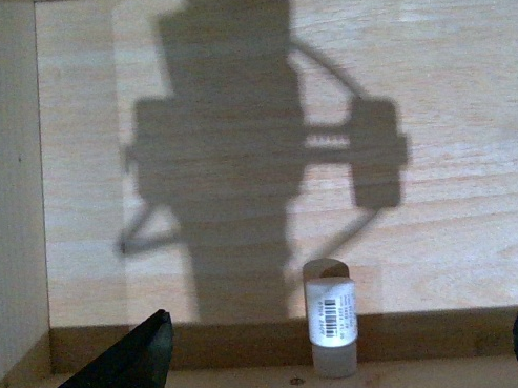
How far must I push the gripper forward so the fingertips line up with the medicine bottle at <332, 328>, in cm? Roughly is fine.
About 11 centimetres, forward only.
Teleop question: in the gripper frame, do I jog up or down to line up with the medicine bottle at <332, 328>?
Move down.
